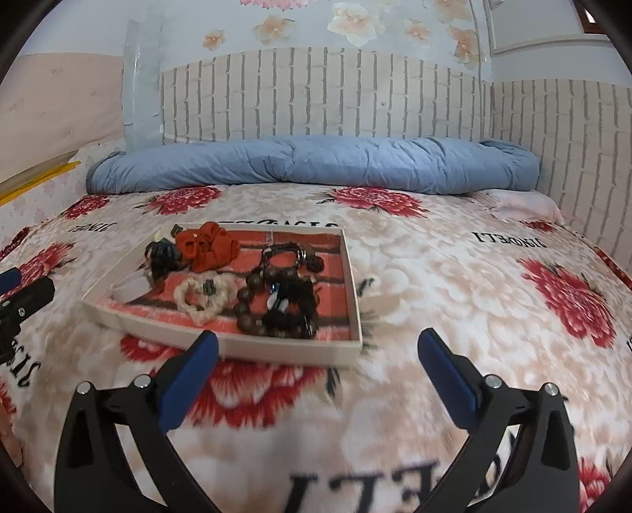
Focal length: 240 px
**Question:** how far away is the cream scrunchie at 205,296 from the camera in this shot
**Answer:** 26.1 cm.

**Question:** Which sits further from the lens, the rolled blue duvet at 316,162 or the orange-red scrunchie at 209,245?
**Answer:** The rolled blue duvet.

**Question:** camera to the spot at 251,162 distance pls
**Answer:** 73.9 cm.

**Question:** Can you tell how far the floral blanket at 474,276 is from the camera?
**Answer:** 32.3 cm.

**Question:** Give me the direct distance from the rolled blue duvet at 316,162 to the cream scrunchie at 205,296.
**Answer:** 60.7 cm.

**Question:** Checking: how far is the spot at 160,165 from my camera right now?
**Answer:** 73.3 cm.

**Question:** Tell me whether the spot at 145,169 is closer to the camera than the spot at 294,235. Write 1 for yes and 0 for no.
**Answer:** 0

